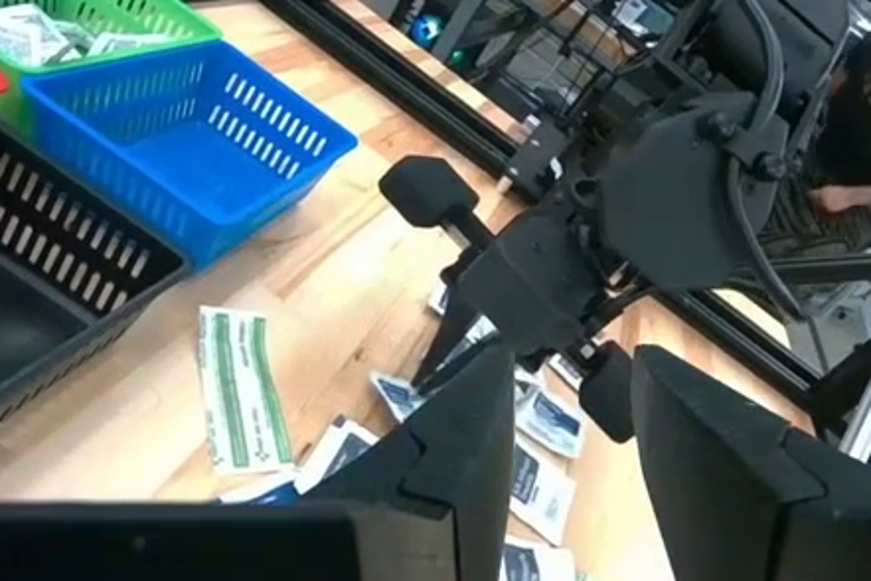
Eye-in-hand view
| finger alignment to the blue bin at (174, 125) | Left 23.2 cm; up 0.1 cm |
| measured depth of the blue bin at (174, 125) | 40.8 cm |
